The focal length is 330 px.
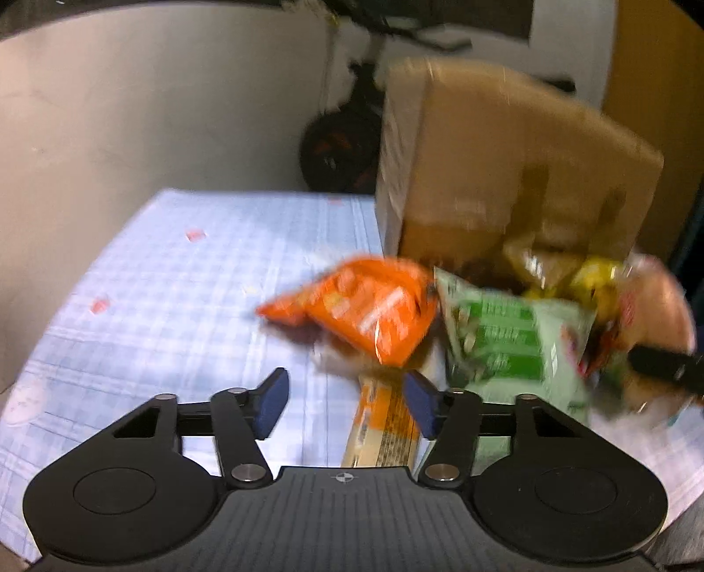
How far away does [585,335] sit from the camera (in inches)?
7.79

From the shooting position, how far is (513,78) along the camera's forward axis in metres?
0.167

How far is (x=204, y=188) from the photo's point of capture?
1.078m

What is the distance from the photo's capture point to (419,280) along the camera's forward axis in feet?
0.794

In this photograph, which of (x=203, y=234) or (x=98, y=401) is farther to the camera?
(x=203, y=234)

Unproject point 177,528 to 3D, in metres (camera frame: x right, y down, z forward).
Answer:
(-0.029, 0.040, 0.040)

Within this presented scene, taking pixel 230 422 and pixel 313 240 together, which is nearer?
pixel 230 422

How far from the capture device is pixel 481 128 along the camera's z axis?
0.197 metres

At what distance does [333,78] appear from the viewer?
125.5 cm

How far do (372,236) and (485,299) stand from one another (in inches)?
9.17

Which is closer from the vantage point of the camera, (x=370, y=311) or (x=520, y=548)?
(x=520, y=548)

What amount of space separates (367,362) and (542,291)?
155mm

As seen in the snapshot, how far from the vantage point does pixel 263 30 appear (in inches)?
35.01

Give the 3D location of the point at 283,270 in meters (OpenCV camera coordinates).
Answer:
(-0.069, -0.028, 0.340)

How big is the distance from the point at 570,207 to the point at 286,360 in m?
0.263

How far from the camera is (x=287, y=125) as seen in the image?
1242 millimetres

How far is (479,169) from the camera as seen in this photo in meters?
0.218

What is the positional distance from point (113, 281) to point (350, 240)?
0.291 metres

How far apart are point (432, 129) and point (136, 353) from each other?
0.964 ft

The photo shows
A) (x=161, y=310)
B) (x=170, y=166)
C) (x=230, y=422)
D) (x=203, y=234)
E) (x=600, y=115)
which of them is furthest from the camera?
(x=170, y=166)

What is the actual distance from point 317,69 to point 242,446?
152.5 cm

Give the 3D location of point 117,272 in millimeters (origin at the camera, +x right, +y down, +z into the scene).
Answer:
(-275, -29, 319)

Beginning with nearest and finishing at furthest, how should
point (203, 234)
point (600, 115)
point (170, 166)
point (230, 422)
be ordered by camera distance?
point (230, 422) < point (600, 115) < point (203, 234) < point (170, 166)
